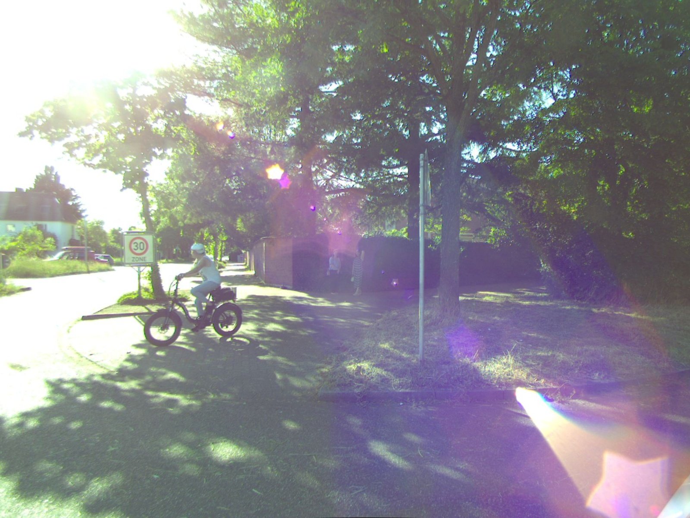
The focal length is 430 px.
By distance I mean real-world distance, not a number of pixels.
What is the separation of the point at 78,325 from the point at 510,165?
1131cm

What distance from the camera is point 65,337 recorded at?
8.32 m

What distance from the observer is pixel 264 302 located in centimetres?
1244

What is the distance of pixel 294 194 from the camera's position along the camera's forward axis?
41.0 ft

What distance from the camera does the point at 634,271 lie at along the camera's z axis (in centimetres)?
1095

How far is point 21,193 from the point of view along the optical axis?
224 ft

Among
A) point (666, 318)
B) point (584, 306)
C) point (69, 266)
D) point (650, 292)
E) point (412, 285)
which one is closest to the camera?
point (666, 318)

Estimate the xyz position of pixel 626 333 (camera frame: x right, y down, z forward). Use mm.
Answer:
(5017, 1270, 7374)

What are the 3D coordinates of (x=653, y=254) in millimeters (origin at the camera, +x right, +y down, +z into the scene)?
(8134, -124, 10874)

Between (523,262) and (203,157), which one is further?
(523,262)

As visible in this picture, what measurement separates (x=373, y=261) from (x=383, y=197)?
495cm

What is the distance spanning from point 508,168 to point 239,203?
7772mm

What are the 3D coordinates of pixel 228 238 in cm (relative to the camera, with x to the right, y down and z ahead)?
(-822, -144, 3086)

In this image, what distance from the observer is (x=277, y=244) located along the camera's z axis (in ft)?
56.6

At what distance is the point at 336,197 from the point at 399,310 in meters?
4.97

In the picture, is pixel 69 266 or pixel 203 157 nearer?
pixel 203 157

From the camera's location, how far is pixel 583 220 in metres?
12.0

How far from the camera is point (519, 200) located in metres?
22.6

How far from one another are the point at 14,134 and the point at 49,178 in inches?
3099

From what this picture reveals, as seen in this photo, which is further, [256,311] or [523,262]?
[523,262]

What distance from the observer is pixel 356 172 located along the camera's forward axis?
13.1m

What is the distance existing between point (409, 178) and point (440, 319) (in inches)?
571

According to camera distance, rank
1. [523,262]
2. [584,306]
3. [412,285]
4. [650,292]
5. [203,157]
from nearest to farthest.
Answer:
[584,306], [650,292], [203,157], [412,285], [523,262]
